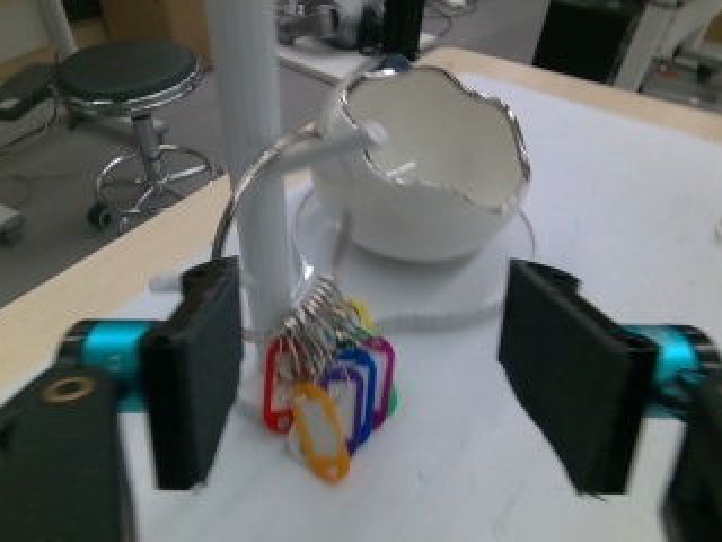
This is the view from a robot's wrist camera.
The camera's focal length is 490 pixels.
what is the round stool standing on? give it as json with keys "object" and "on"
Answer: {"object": "round stool", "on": "floor"}
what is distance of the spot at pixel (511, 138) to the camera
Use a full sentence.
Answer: Seen from the camera, the spot at pixel (511, 138) lies at a depth of 318 millimeters.
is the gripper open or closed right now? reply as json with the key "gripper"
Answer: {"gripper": "open"}
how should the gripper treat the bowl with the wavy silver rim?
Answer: gently, it could chip or break
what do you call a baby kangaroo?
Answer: a joey
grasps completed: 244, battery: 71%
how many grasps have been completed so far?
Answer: 244 grasps have been completed so far.
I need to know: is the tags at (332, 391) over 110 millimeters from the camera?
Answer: yes
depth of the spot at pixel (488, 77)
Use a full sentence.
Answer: By my estimate, the spot at pixel (488, 77) is 580 millimeters from the camera.
